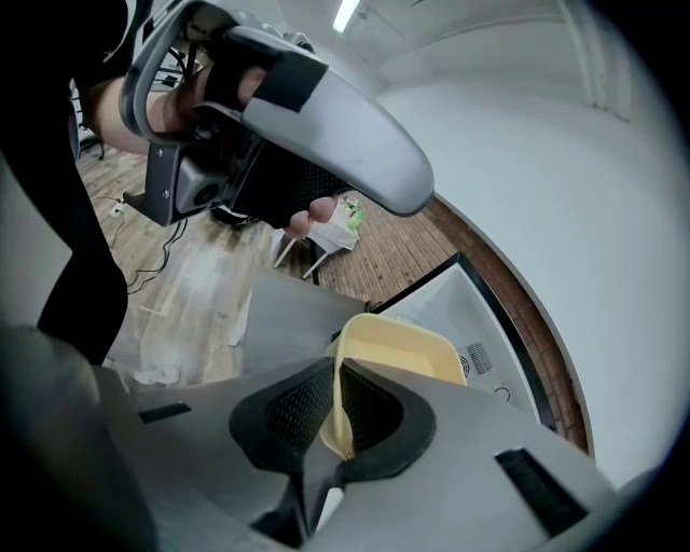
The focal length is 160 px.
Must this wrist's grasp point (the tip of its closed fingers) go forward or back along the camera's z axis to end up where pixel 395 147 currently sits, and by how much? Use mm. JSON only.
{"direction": "back", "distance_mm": 48}

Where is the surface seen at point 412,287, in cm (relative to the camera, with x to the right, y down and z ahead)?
(17.1, 2.9, 38.6)

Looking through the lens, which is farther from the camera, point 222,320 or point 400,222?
point 400,222

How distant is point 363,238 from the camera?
4.773 feet

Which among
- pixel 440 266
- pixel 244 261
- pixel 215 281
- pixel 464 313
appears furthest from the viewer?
pixel 244 261

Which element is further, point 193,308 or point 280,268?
point 280,268

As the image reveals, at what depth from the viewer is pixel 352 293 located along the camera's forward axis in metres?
1.33

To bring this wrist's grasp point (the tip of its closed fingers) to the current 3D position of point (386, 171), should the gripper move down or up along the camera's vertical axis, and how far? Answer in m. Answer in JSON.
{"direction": "up", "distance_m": 0.099}

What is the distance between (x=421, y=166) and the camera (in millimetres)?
62

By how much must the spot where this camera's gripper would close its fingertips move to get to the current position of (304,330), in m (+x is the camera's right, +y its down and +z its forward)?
(-0.124, 0.130, 0.411)

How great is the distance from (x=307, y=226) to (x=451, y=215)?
43.32 inches

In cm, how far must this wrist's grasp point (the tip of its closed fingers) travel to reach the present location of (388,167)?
11.3

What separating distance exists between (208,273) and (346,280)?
1.14m

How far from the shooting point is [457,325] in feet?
1.41

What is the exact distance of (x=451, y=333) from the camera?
1.432ft

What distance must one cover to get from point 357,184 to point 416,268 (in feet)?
3.27

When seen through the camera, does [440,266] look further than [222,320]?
No

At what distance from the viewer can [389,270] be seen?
44.03 inches

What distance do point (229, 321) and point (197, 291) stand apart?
318 millimetres

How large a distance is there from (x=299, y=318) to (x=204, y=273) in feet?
3.46

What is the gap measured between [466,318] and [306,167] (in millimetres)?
547

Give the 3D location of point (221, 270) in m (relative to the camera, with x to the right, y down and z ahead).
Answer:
(-0.999, -0.045, 1.146)

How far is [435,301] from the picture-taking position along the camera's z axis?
40.5cm

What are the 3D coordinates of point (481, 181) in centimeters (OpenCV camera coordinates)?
(75.7, -51.7, 66.0)

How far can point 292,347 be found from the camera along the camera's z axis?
0.45 m

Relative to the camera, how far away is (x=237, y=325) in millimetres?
796

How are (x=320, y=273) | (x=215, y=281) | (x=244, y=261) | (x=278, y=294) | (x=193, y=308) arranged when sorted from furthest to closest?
(x=320, y=273) > (x=244, y=261) > (x=215, y=281) > (x=193, y=308) > (x=278, y=294)
